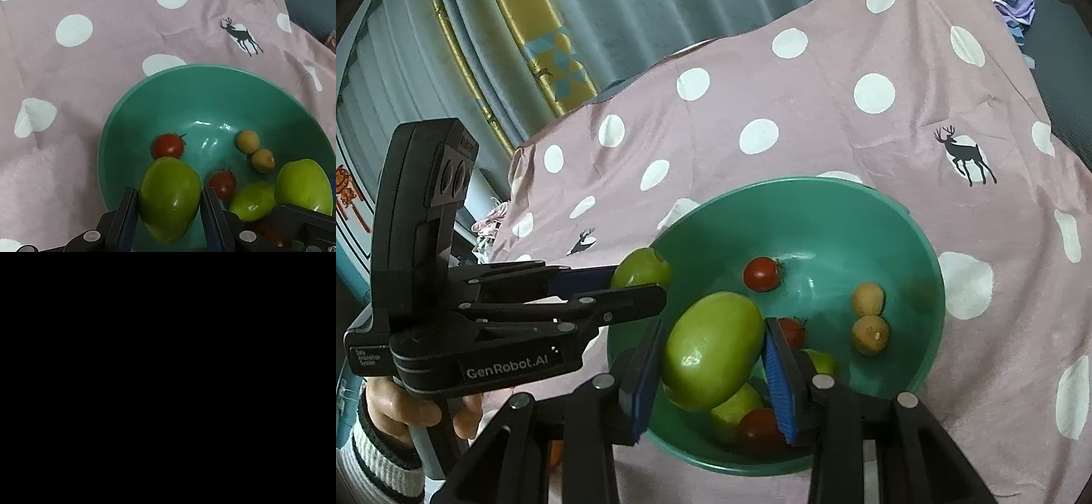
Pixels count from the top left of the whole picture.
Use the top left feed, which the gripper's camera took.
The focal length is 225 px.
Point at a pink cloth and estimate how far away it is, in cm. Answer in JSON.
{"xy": [44, 39], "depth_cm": 32.9}
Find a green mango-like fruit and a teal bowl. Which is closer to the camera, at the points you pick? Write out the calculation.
Green mango-like fruit: pixel (169, 204), depth: about 10.5 cm
Teal bowl: pixel (114, 120), depth: about 17.0 cm
Comparison: 10.5 < 17.0
Closer: green mango-like fruit
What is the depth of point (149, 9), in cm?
38.5
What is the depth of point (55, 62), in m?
0.32
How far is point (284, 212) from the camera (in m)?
0.10
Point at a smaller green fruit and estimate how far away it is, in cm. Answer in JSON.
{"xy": [253, 201], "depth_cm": 18.9}
